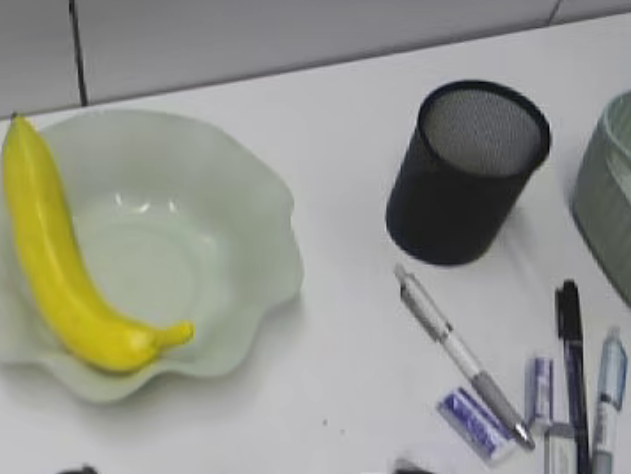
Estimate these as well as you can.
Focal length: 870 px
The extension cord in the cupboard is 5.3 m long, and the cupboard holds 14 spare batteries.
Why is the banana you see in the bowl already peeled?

It isn't; it's unpeeled.

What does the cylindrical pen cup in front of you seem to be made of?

Metal mesh

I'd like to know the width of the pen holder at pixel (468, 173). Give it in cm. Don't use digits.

seven centimetres

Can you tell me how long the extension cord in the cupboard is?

The extension cord is 5.3 m long.

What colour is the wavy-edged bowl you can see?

The bowl is pale green.

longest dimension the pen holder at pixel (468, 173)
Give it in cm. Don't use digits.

twelve centimetres

